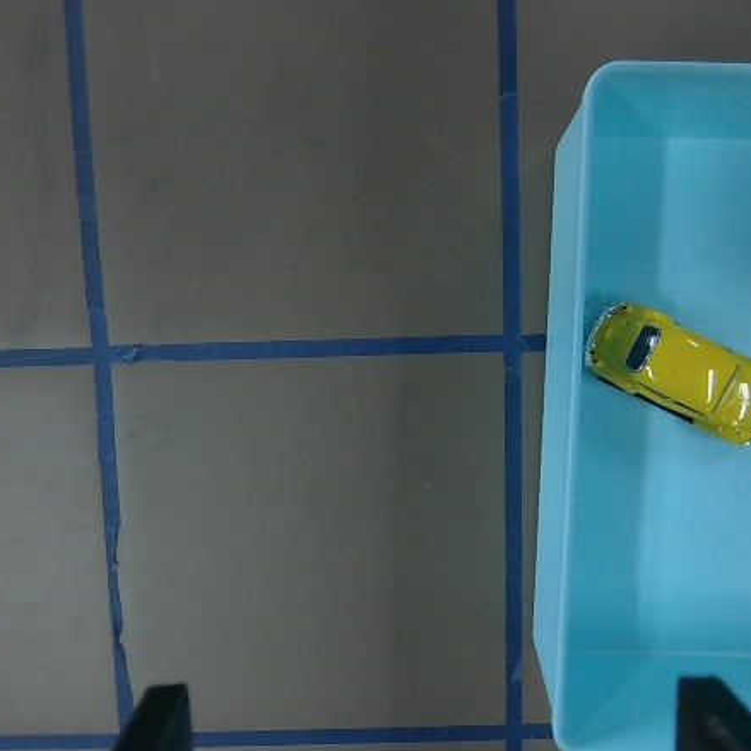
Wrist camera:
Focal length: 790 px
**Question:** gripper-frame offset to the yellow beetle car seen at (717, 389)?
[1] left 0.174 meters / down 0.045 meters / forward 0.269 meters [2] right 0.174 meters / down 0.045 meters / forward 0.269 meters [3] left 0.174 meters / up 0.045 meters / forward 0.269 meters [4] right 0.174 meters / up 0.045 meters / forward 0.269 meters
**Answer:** [4] right 0.174 meters / up 0.045 meters / forward 0.269 meters

